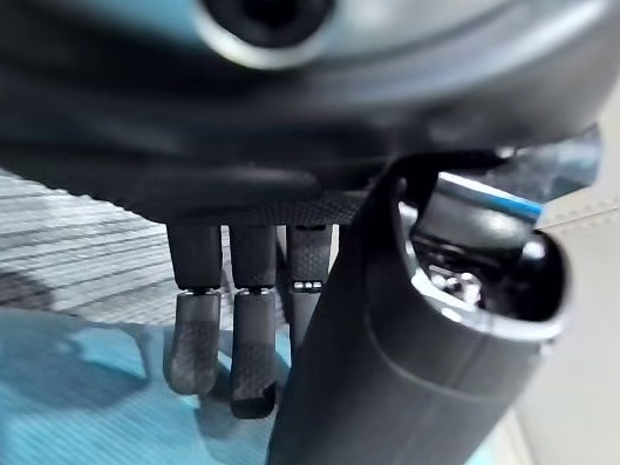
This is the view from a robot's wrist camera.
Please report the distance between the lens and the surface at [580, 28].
about 50 millimeters

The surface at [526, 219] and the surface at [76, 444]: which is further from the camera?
the surface at [76, 444]

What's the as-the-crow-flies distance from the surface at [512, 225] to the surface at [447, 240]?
about 11 millimeters

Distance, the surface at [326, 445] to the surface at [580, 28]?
about 83 millimeters

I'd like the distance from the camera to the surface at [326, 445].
about 73 millimeters

